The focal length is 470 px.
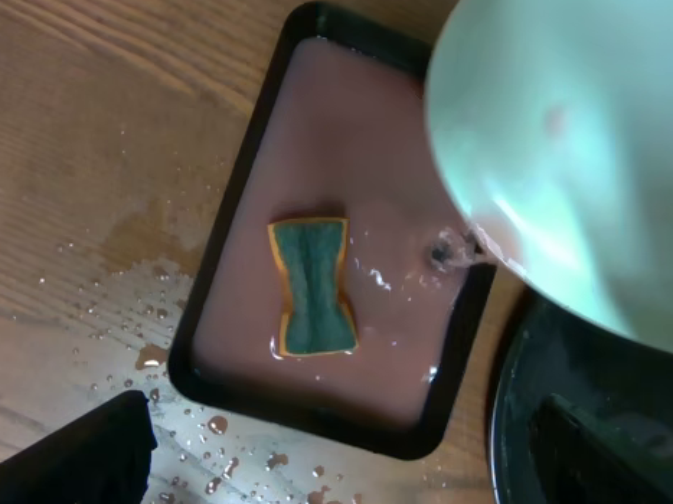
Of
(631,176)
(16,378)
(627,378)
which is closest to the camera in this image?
(631,176)

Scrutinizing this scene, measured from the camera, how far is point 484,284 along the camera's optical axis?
0.345 m

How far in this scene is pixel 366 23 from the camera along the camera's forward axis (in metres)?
0.325

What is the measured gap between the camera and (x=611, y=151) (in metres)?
0.182

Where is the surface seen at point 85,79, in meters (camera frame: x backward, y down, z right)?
(-0.321, -0.118, -0.172)

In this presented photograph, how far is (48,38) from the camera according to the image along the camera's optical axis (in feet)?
1.043

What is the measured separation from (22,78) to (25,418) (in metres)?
0.229

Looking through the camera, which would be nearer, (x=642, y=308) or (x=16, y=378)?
(x=642, y=308)

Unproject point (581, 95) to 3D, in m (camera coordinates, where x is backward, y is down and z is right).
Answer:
(-0.176, -0.060, 0.094)

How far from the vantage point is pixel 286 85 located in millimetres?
336

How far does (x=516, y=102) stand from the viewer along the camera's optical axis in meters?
0.184

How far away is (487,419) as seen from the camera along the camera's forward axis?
0.358 meters

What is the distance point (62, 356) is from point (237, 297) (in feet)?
0.403

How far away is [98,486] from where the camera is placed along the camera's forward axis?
0.079m

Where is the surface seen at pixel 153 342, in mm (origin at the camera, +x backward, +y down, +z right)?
(-325, 62, -127)

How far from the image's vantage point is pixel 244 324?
33.0 centimetres

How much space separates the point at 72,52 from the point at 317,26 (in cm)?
16.9

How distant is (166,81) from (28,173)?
11.2 cm

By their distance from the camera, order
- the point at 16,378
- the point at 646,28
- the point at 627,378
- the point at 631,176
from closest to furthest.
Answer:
1. the point at 646,28
2. the point at 631,176
3. the point at 16,378
4. the point at 627,378

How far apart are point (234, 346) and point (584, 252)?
230mm

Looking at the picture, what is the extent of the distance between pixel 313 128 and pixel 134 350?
20.0 centimetres

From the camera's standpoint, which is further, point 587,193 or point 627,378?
point 627,378

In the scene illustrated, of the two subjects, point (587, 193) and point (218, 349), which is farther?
point (218, 349)
